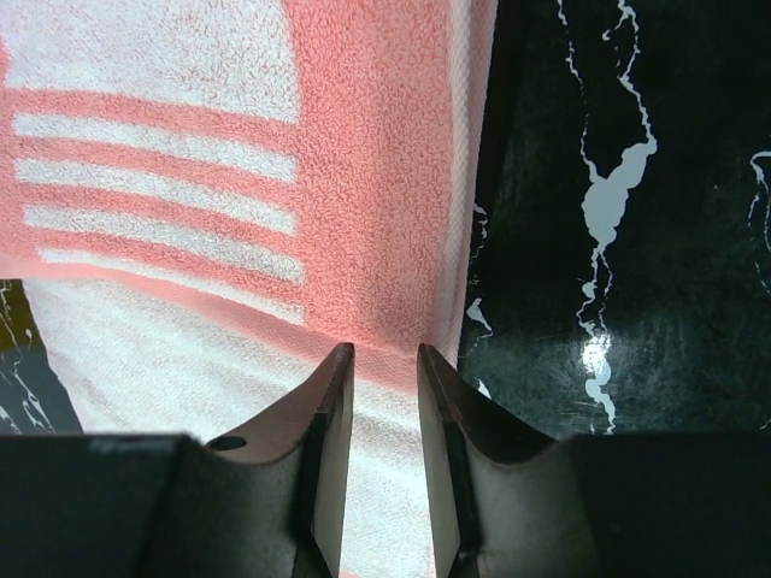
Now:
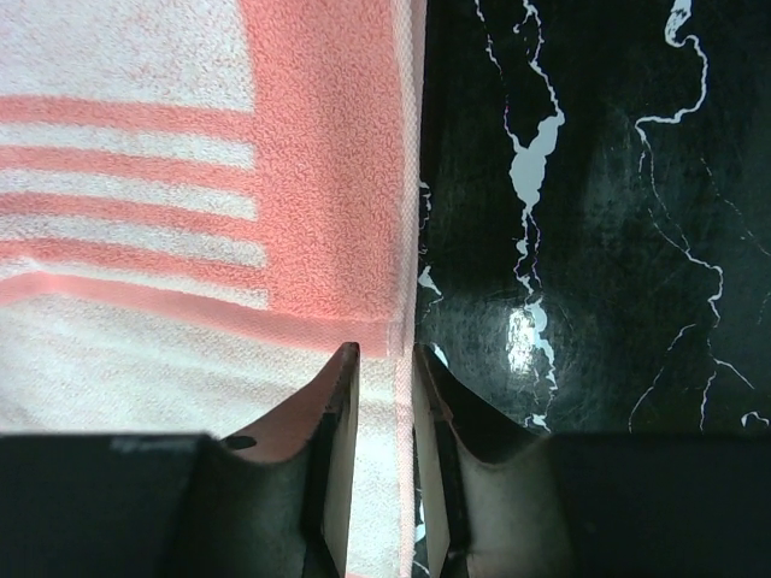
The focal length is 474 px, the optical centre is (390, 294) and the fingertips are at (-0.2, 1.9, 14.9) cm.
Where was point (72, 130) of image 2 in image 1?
[127, 128]
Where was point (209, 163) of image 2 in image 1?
[251, 172]
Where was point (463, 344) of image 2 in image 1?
[511, 386]
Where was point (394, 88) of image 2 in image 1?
[444, 117]
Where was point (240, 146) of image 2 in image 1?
[282, 158]
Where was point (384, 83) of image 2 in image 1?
[434, 110]
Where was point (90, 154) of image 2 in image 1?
[142, 153]
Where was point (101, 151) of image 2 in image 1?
[152, 150]
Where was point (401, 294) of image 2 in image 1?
[440, 335]
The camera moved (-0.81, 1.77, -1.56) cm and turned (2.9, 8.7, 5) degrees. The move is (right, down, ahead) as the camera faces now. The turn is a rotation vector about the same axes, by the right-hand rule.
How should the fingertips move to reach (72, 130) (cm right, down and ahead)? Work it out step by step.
Match in image 1: (127, 128)
Lens distortion: small
With the camera's turn undone = (127, 128) rotated by (-2.9, -8.7, -5) degrees = (14, 167)
Disparity in x = 14 - 72 = -58 px
Pixels from centre = 14 - 390 = -376 px
Depth = (focal length * move right - pixels from centre * move ahead) / disparity = (474 * (-0.81) - (-376) * (-1.56)) / (-58) = (-383.94 - 586.56) / (-58) = -970.5 / (-58) = 16.7 cm
Right of the camera: about -11.4 cm
Down from the camera: about -5.9 cm
Offset = (right, down, depth) - fingertips = (-11.4, -5.9, 16.7) - (-0.2, 1.9, 14.9) = (-11.2, -7.8, 1.8) cm
Would the fingertips close on that exact spot? no
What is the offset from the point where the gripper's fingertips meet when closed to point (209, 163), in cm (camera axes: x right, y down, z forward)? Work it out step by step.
Match in image 1: (251, 172)
Lens distortion: small
With the camera's turn undone = (251, 172) rotated by (-2.9, -8.7, -5) degrees = (161, 207)
Disparity in x = 161 - 209 = -48 px
Pixels from centre = 161 - 390 = -229 px
Depth = (focal length * move right - pixels from centre * move ahead) / disparity = (474 * (-0.81) - (-229) * (-1.56)) / (-48) = (-383.94 - 357.24) / (-48) = -741.18 / (-48) = 15.4 cm
Right of the camera = (x - centre x) * depth / focal length = (209 - 390) * 15.4 / 474 = -5.9 cm
Down from the camera = (y - centre y) * depth / focal length = (163 - 294) * 15.4 / 474 = -4.3 cm
Offset = (right, down, depth) - fingertips = (-5.9, -4.3, 15.4) - (-0.2, 1.9, 14.9) = (-5.7, -6.2, 0.5) cm
Would the fingertips close on that exact spot? no
